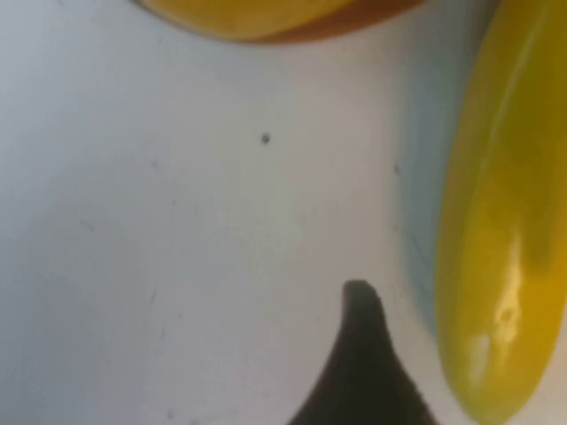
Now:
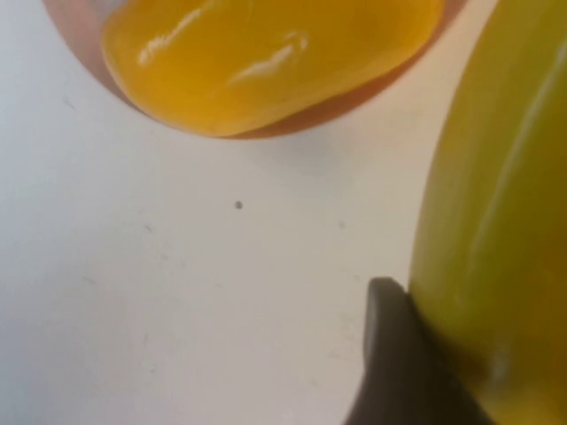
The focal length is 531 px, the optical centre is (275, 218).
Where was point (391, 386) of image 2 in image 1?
on the gripper
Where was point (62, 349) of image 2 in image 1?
[66, 306]
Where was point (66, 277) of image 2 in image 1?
[68, 223]
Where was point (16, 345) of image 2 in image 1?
[15, 298]
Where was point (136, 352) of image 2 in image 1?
[150, 317]
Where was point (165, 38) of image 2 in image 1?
out of view
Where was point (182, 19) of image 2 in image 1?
out of view
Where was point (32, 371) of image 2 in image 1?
[33, 328]
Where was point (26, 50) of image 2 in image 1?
out of view
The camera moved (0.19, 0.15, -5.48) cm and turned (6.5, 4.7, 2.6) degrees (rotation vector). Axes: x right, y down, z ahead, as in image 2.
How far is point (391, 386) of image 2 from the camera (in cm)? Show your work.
Same point in image 1: it moves with the camera, so can't triangulate
Depth by eye ≈ 7.4 cm
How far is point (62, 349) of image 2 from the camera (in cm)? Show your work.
Same point in image 1: (66, 306)
Lens distortion: small
Without the rotation = (66, 306) rotated by (-6.5, -4.7, -2.6) degrees = (13, 385)
Disparity in x = 13 − 62 = -49 px
Pixels from centre = 13 − 275 = -262 px
Depth = (focal length × move right − pixels from centre × move ahead) ÷ disparity = (531 × 0.19 − (-262) × (-5.48)) ÷ (-49) = (100.89 − 1435.76) ÷ (-49) = -1334.87 ÷ (-49) = 27.2 cm
